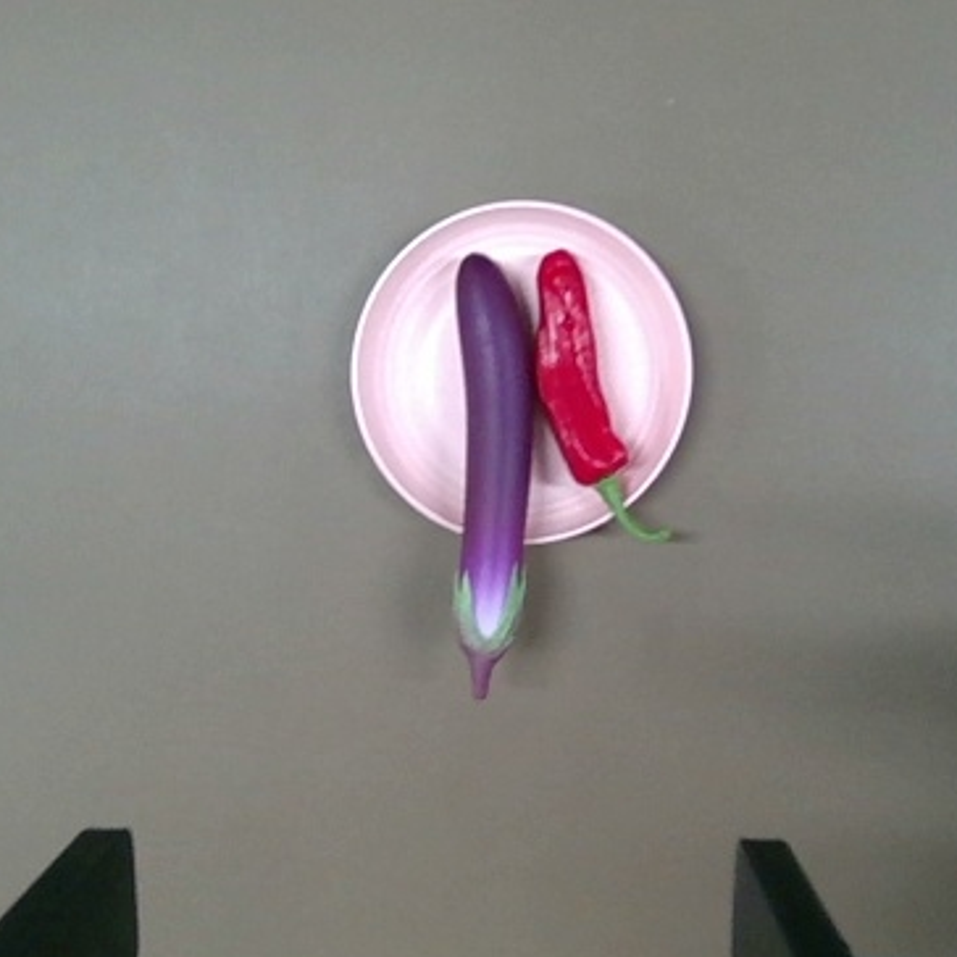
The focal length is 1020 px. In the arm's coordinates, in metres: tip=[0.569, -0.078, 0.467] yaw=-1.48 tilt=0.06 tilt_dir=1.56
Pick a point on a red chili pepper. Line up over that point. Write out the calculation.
Red chili pepper: pixel (571, 390)
Going straight down, the gripper lands at: (528, 550)
Gap right in the picture ≈ 0.029 m
Gap up in the picture ≈ 0.096 m
Picture right, in the arm's axes = (cos(yaw), sin(yaw)) = (cos(-1.48), sin(-1.48)) = (0.091, -0.996)
Picture up, in the arm's axes = (-sin(yaw), cos(yaw)) = (0.996, 0.091)
Move = gap right × picture right + gap up × picture up = 0.029 × (0.091, -0.996) + 0.096 × (0.996, 0.091) = (0.098, -0.020) m
New position = tip + move = (0.569, -0.078) + (0.098, -0.020) = (0.667, -0.098) m
Distance to move = √(0.098² + (-0.020)²) = 0.100 m
Lined up before the move (within 0.02 m)? 0.100 ≥ 0.02, so no
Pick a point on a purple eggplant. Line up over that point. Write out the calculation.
Purple eggplant: pixel (495, 332)
Going straight down, the gripper lands at: (528, 550)
Gap right in the picture ≈ -0.013 m
Gap up in the picture ≈ 0.129 m
Picture right, in the arm's axes = (cos(yaw), sin(yaw)) = (cos(-1.48), sin(-1.48)) = (0.091, -0.996)
Picture up, in the arm's axes = (-sin(yaw), cos(yaw)) = (0.996, 0.091)
Move = gap right × picture right + gap up × picture up = -0.013 × (0.091, -0.996) + 0.129 × (0.996, 0.091) = (0.127, 0.025) m
New position = tip + move = (0.569, -0.078) + (0.127, 0.025) = (0.696, -0.053) m
Distance to move = √(0.127² + 0.025²) = 0.129 m
Lined up before the move (within 0.02 m)? 0.129 ≥ 0.02, so no
